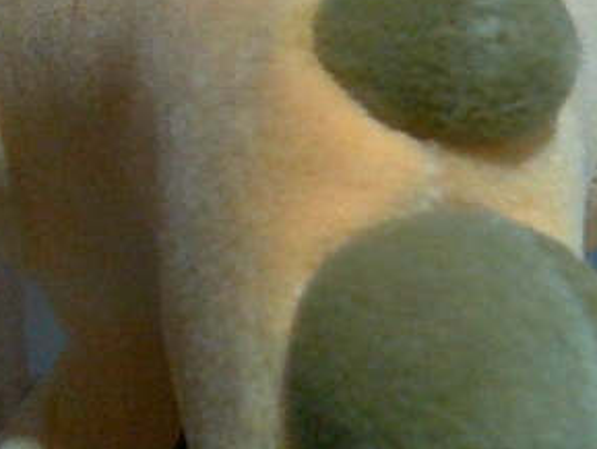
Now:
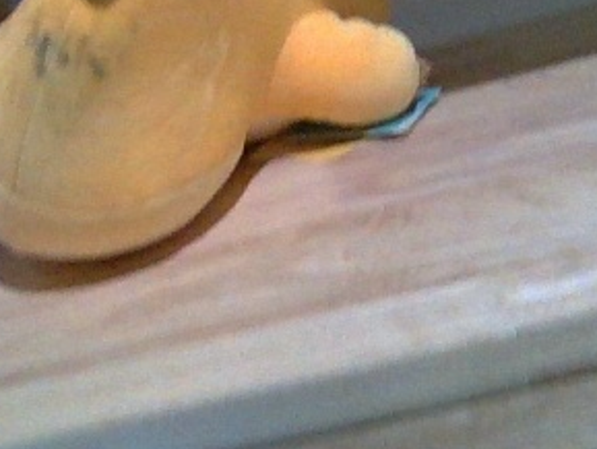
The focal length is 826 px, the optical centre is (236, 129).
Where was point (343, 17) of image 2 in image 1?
hidden
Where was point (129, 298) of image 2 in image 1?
out of view
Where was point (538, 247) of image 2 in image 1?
out of view
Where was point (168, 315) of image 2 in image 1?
out of view
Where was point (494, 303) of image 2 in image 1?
out of view
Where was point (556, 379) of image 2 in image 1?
out of view
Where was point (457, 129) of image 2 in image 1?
out of view
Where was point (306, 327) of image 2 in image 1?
out of view
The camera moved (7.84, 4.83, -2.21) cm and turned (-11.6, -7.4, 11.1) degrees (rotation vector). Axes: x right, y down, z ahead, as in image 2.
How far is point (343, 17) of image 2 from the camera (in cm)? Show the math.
Same point in image 1: hidden, so can't triangulate
Depth by eye ≈ 34.4 cm
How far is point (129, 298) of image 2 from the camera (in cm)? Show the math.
Same point in image 1: out of view, so can't triangulate
Depth by eye ≈ 26.1 cm
